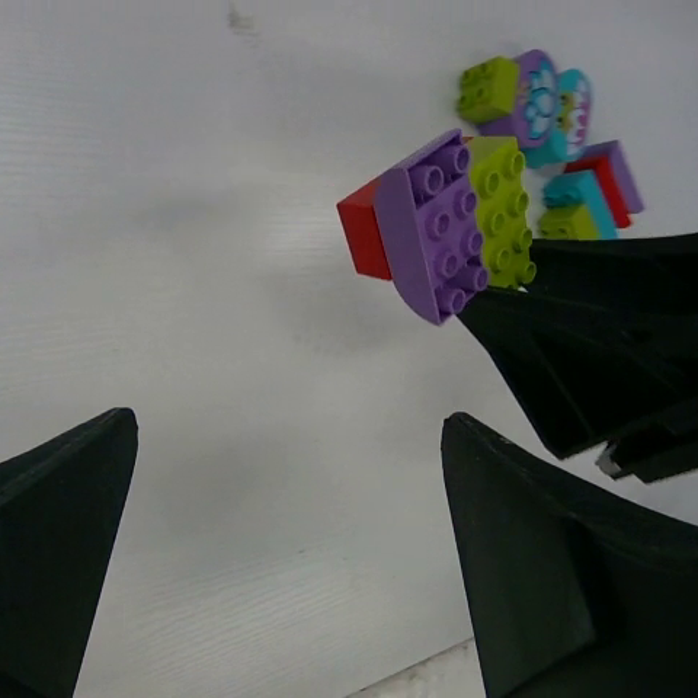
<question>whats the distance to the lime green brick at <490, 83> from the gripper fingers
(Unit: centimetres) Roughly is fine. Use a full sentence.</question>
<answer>The gap between the jaw tips and the lime green brick at <490, 83> is about 31 centimetres.</answer>
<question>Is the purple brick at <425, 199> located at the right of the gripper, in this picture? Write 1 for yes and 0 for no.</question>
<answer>1</answer>
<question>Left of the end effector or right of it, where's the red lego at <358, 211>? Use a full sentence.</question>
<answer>Relative to the gripper, the red lego at <358, 211> is on the right.</answer>
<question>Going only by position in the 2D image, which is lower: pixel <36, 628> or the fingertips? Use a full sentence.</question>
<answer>In the 2D image, pixel <36, 628> appears lower than the fingertips.</answer>
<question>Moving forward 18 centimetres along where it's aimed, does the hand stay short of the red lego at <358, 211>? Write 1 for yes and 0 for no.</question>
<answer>0</answer>
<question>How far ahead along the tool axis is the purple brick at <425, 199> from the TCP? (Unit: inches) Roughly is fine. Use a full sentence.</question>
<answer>Along the gripper's pointing direction, the purple brick at <425, 199> lies ahead of the fingertips by 3 inches.</answer>
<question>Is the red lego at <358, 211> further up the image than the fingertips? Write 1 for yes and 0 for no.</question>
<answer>1.</answer>
